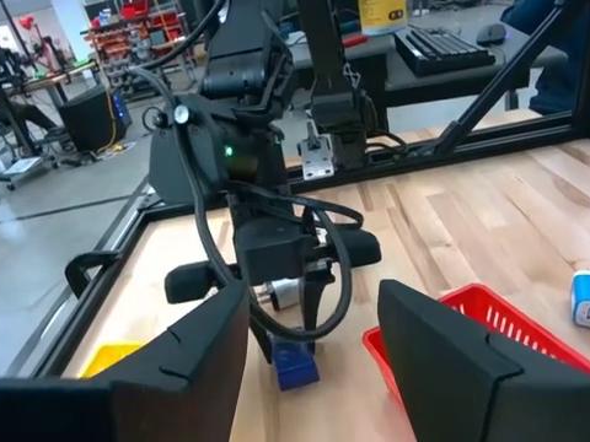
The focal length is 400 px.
Could you figure out which of the spot at pixel (494, 205) and the spot at pixel (264, 152) is farther away?
Answer:
The spot at pixel (494, 205)
Report the point-to-point distance between the spot at pixel (323, 344) and the spot at pixel (110, 60).
Answer:
Approx. 5.350 m
From the camera, how far is the spot at pixel (532, 162)?
Answer:
Approx. 0.592 m
I want to know how far the spot at pixel (110, 60) is from the camera.
Answer:
Approx. 4.752 m
distance the spot at pixel (532, 162) and the spot at pixel (494, 205)
Answer:
Approx. 0.133 m
What is the true 3D distance from the spot at pixel (264, 152) to the spot at pixel (140, 244)?
Answer:
Approx. 0.376 m
Which sits closer to the camera, the spot at pixel (327, 405) or the spot at pixel (323, 344), in this frame?
Answer:
The spot at pixel (327, 405)
